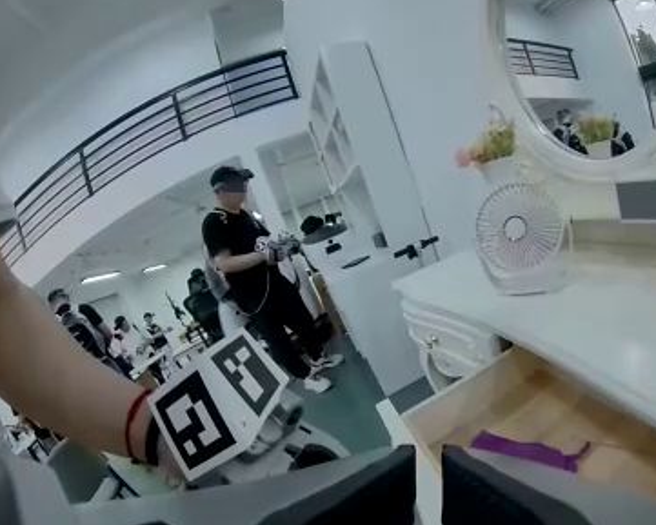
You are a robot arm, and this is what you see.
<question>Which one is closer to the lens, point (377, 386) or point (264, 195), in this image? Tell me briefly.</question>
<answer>Point (377, 386) sits closer.</answer>
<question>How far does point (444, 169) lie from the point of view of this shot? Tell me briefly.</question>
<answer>Approximately 1.06 m.</answer>
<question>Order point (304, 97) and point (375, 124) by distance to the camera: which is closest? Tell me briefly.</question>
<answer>Going with point (375, 124).</answer>
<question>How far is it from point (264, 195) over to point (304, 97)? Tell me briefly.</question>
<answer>Estimated: 1.30 m.</answer>
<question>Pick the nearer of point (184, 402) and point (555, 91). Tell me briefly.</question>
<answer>Point (184, 402) is nearer the lens.</answer>
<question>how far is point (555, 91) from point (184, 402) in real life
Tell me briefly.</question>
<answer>I'd say 0.90 m.</answer>
